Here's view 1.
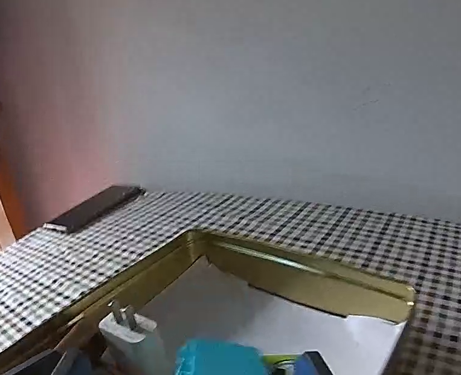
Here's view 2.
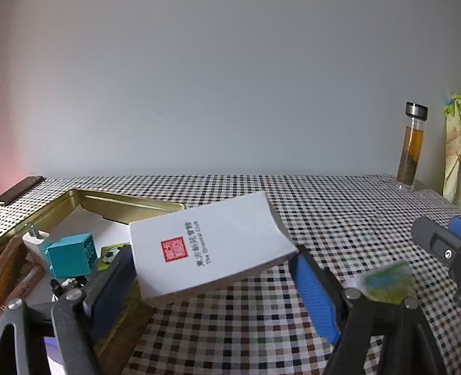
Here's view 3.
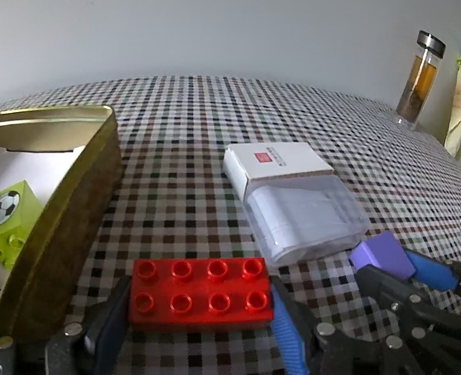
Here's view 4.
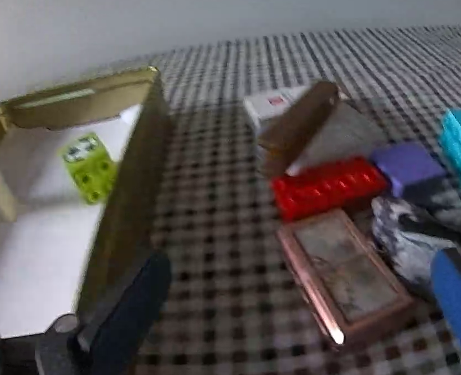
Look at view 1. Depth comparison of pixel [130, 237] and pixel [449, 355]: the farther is pixel [130, 237].
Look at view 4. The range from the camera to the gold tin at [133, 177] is 19.0 centimeters.
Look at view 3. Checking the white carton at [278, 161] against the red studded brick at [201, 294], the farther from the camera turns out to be the white carton.
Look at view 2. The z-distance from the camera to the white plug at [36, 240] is 16.3 centimeters.
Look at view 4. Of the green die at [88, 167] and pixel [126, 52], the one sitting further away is pixel [126, 52].
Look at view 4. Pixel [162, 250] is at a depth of 19.6 centimeters.
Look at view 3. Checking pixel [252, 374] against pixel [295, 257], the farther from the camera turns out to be pixel [295, 257].
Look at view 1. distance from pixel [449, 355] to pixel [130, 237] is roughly 36.6 centimeters
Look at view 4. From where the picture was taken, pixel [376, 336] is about 12.9 centimeters away.
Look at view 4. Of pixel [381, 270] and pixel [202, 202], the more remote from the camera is pixel [202, 202].
